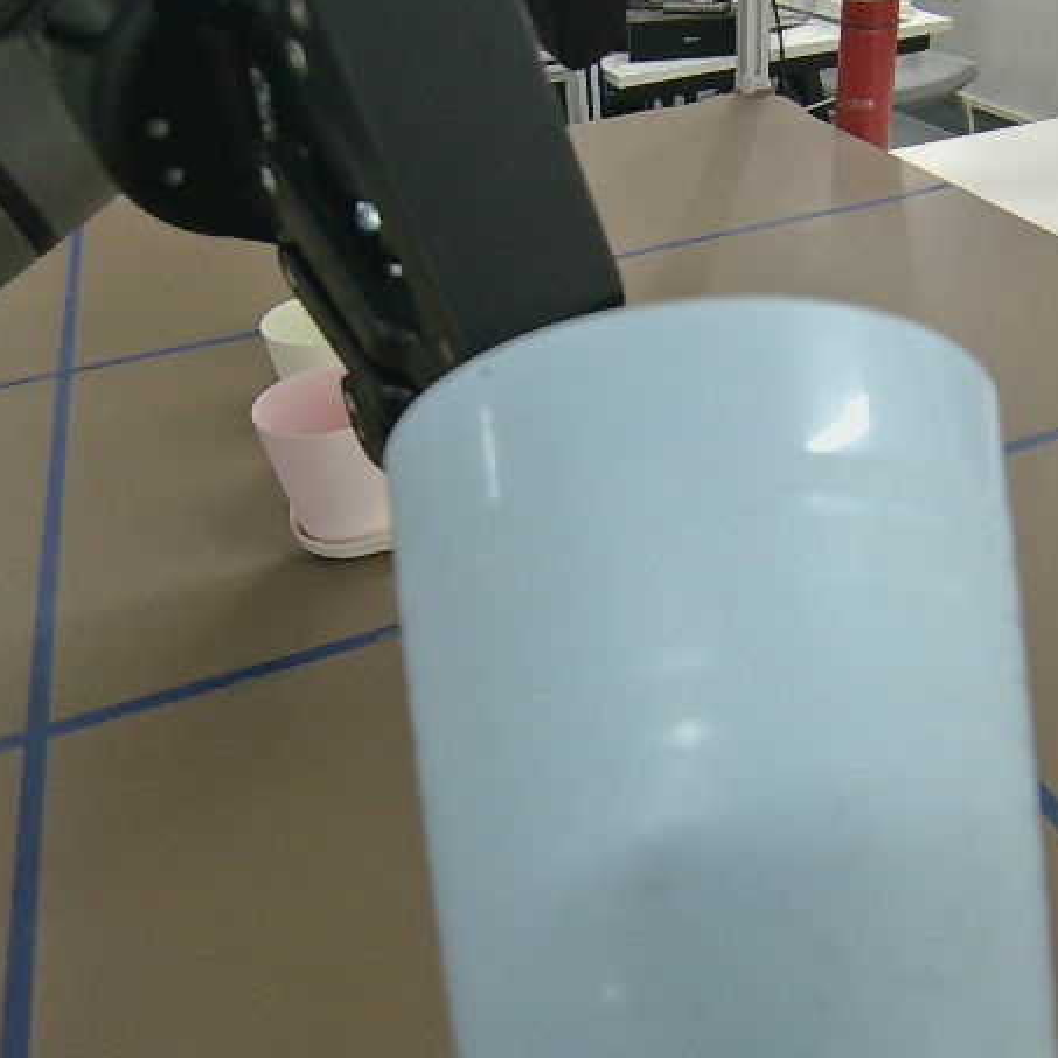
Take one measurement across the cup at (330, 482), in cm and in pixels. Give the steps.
Actual span ~ 10.5 cm
Endpoints: (293, 377), (356, 553)
Apparent span = sqrt((356 - 293)**2 + (553 - 377)**2) = 187 px
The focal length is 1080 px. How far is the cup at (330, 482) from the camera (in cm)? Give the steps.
Depth = focal length * actual span / apparent span = 1080 * 10.5 / 187 = 60.6 cm
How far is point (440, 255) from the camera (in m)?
0.172
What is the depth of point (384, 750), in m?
0.492
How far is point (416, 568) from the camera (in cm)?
14.3
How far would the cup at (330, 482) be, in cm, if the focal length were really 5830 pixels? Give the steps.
Depth = focal length * actual span / apparent span = 5830 * 10.5 / 187 = 327.4 cm
